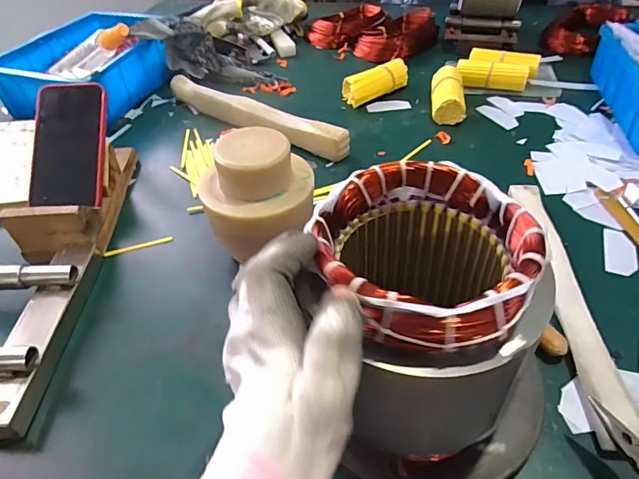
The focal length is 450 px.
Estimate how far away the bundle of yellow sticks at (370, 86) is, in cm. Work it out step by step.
Endpoints: (342, 96), (407, 67)
Real size ≈ 11.7 cm
Size in the image = sqrt((407 - 342)^2 + (96 - 67)^2) = 71 px
Distance = focal length * real size / size in the image = 450 * 11.7 / 71 = 74.2 cm
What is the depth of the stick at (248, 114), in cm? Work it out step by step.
Endpoints: (171, 89), (349, 149)
Real size ≈ 28.3 cm
Size in the image = sqrt((349 - 171)^2 + (149 - 89)^2) = 188 px
Distance = focal length * real size / size in the image = 450 * 28.3 / 188 = 67.7 cm
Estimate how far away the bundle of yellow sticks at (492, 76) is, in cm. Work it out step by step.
Endpoints: (457, 69), (528, 76)
Real size ≈ 11.6 cm
Size in the image = sqrt((528 - 457)^2 + (76 - 69)^2) = 71 px
Distance = focal length * real size / size in the image = 450 * 11.6 / 71 = 73.5 cm
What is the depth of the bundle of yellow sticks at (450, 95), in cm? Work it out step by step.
Endpoints: (446, 64), (449, 125)
Real size ≈ 9.5 cm
Size in the image = sqrt((449 - 446)^2 + (125 - 64)^2) = 61 px
Distance = focal length * real size / size in the image = 450 * 9.5 / 61 = 70.1 cm
